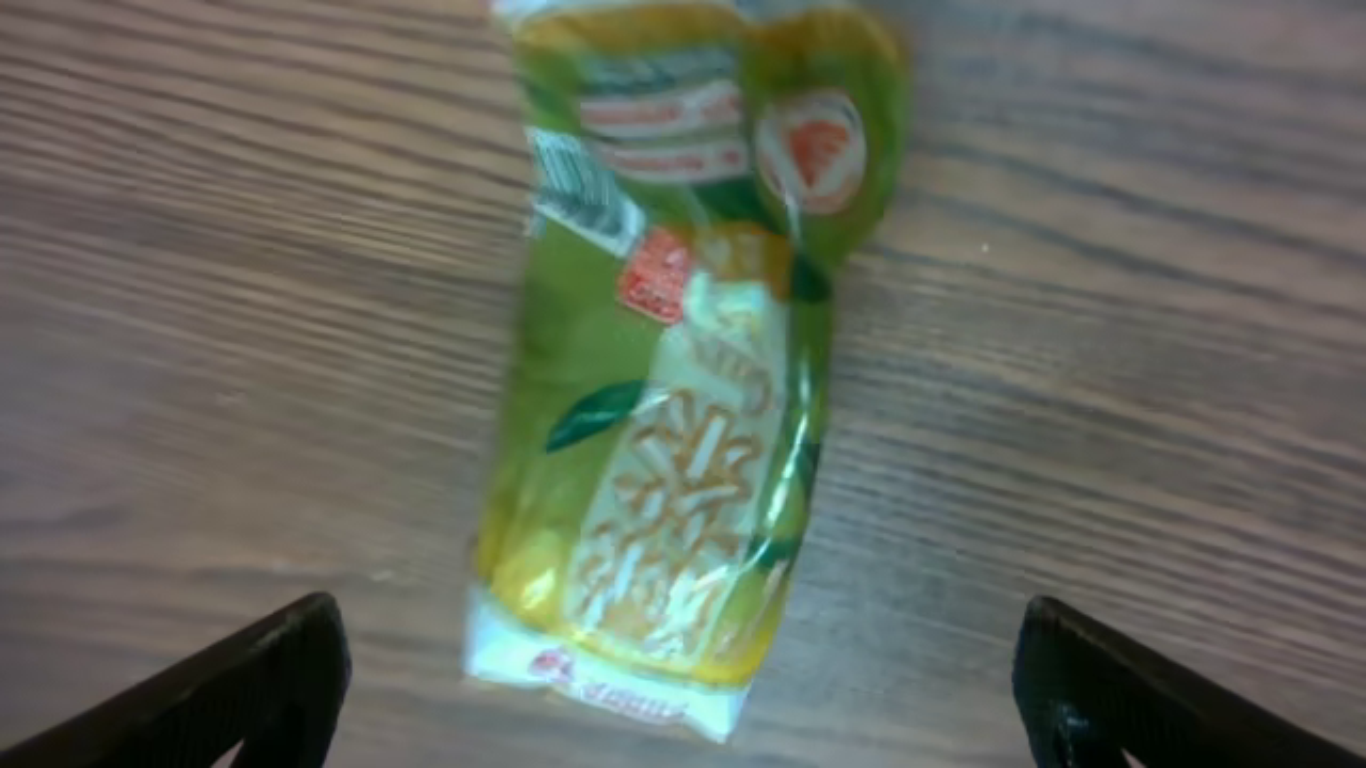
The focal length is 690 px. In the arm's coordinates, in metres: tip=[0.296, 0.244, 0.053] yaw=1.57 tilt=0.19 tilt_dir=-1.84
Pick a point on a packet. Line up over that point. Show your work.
Packet: pixel (718, 107)
Spot straight below the gripper: (698, 551)
Error right in the image ≈ -0.001 m
Error up in the image ≈ 0.068 m
Image right, in the arm's axes = (cos(yaw), sin(yaw)) = (cos(1.57), sin(1.57)) = (0.001, 1.000)
Image up, in the arm's axes = (-sin(yaw), cos(yaw)) = (-1.000, 0.001)
Move = error right × image right + error up × image up = -0.001 × (0.001, 1.000) + 0.068 × (-1.000, 0.001) = (-0.068, -0.001) m
Target = tip + move = (0.296, 0.244) + (-0.068, -0.001) = (0.228, 0.243) m
Distance to move = √((-0.068)² + (-0.001)²) = 0.068 m
Already lined up (within 0.02 m)? 0.068 ≥ 0.02, so no
